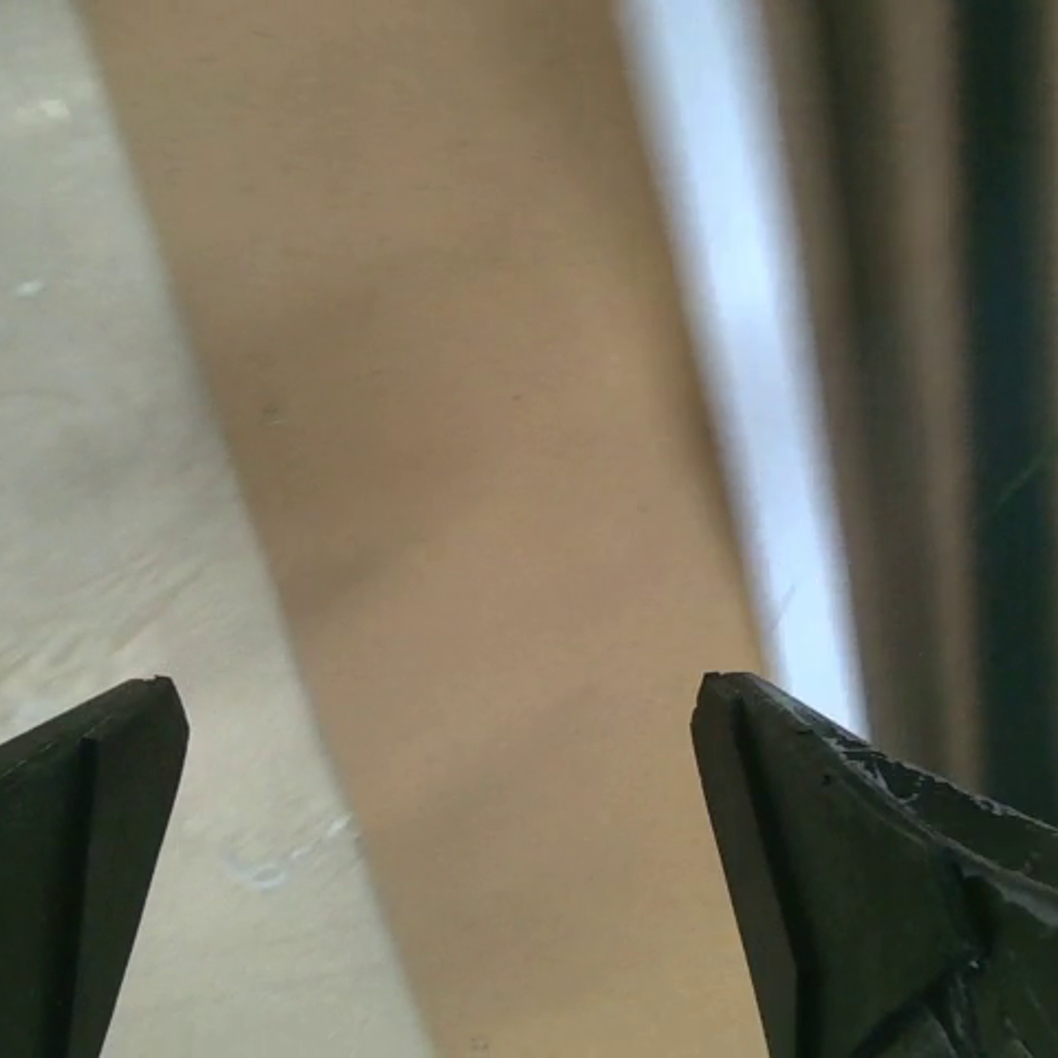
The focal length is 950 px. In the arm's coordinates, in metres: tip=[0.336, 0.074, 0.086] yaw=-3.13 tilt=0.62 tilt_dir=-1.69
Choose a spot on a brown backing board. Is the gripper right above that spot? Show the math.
Brown backing board: pixel (384, 144)
Where the gripper would land: (428, 576)
Gap right in the picture ~ -0.008 m
Gap up in the picture ~ 0.093 m
Picture right, in the arm's axes = (cos(yaw), sin(yaw)) = (cos(-3.13), sin(-3.13)) = (-1.000, -0.012)
Picture up, in the arm's axes = (-sin(yaw), cos(yaw)) = (0.012, -1.000)
Move = gap right * picture right + gap up * picture up = -0.008 * (-1.000, -0.012) + 0.093 * (0.012, -1.000) = (0.009, -0.093) m
Target = tip + move = (0.336, 0.074) + (0.009, -0.093) = (0.345, -0.019) m
Distance to move = sqrt(0.009**2 + (-0.093)**2) = 0.093 m
Lined up (within 0.02 m)? 0.093 >= 0.02, so no
